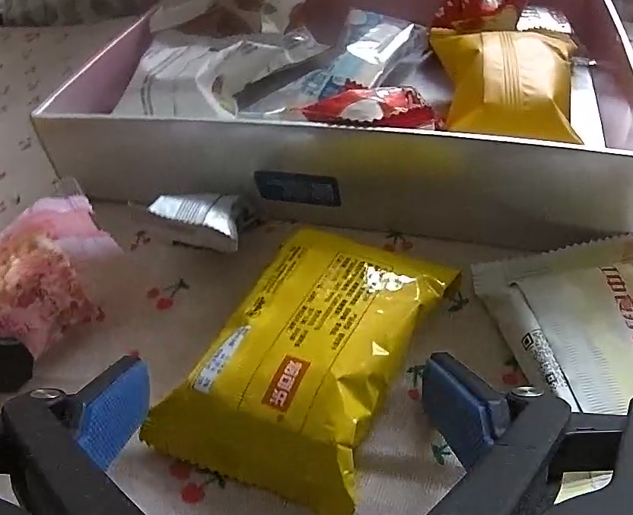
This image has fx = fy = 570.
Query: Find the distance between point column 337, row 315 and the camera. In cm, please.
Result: 16.0 centimetres
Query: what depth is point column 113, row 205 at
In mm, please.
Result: 251 millimetres
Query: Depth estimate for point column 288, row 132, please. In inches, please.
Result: 7.5 inches
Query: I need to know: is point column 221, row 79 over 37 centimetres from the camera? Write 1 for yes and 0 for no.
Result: 0
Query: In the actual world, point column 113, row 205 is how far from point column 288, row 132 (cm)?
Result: 10.6 centimetres
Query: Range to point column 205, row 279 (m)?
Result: 0.207 metres
